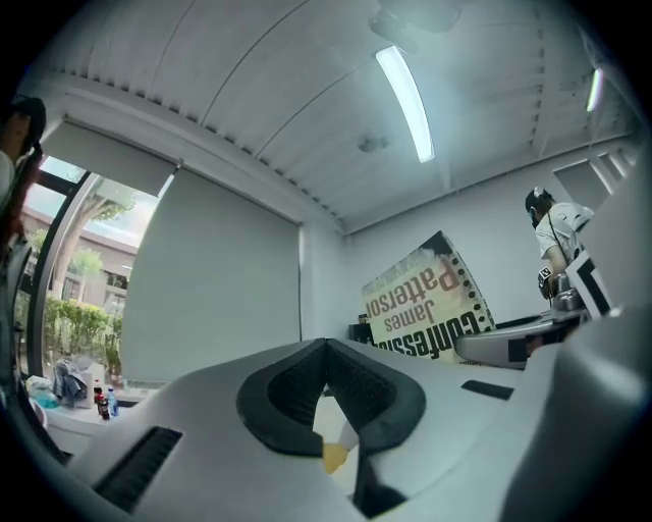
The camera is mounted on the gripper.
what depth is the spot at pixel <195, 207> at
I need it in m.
I'd say 1.193m.
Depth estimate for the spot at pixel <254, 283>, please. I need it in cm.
About 153.2cm from the camera.
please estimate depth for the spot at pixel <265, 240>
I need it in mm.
The depth is 1811mm.
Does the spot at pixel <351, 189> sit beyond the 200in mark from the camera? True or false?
False
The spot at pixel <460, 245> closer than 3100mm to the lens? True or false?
True
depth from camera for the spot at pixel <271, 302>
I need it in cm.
163.1cm from the camera.
